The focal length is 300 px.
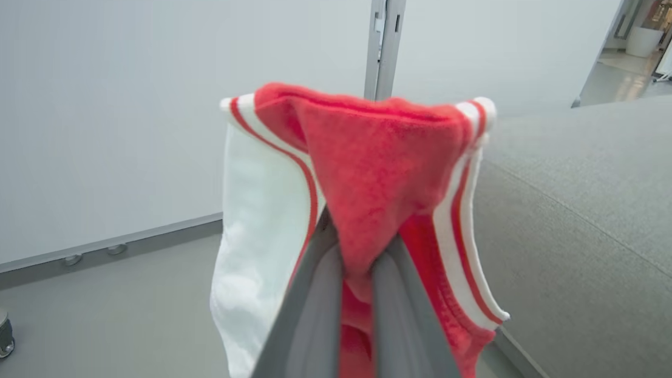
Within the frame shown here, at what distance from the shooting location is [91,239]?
0.595 m

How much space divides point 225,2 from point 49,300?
0.652 metres

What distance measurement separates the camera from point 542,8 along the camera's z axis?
2.539 ft

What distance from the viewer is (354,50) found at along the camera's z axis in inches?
24.39

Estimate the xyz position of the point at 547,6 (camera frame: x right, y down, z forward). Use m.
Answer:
(0.605, -0.523, 0.776)

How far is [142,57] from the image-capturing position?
1.534ft

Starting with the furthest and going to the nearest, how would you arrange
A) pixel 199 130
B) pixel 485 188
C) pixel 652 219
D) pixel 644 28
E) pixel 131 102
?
pixel 644 28 → pixel 199 130 → pixel 131 102 → pixel 485 188 → pixel 652 219

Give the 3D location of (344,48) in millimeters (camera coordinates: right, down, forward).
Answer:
(19, -297, 607)

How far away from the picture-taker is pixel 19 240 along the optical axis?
533 mm

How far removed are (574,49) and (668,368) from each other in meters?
1.059

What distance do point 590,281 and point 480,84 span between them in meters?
0.665

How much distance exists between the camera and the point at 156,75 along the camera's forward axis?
0.490 metres

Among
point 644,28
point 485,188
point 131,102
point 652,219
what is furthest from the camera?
point 644,28

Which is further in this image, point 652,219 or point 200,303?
point 200,303

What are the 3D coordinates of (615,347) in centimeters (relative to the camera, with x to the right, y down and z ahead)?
(30.8, 17.7, 31.0)

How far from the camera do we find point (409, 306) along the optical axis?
65 millimetres

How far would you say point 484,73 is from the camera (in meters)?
0.816

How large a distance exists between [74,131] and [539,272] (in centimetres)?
72.9

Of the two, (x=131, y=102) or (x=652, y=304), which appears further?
(x=131, y=102)

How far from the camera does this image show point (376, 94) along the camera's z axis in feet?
2.306

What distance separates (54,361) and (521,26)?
1.268 metres

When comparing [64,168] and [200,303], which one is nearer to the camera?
[64,168]

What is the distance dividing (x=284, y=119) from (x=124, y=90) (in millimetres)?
547
